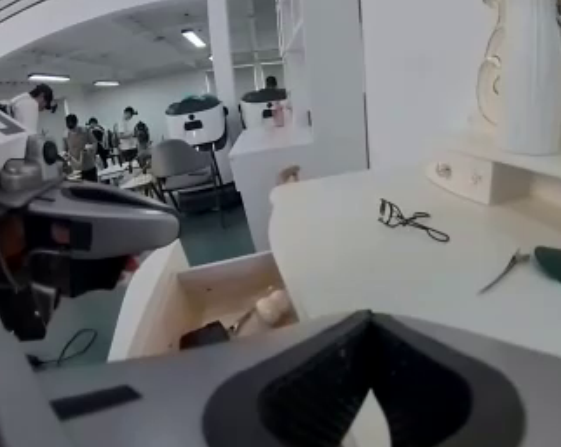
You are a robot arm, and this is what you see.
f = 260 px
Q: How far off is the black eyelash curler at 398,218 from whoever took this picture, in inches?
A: About 12.5 inches.
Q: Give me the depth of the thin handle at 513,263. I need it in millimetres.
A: 194 millimetres from the camera.
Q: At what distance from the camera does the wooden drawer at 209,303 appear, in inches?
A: That's 18.9 inches.
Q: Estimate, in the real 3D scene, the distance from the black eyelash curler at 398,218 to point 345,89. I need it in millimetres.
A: They're about 886 millimetres apart.
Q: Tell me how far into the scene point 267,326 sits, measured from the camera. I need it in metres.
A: Around 0.407 metres.
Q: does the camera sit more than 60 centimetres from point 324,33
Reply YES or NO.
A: YES
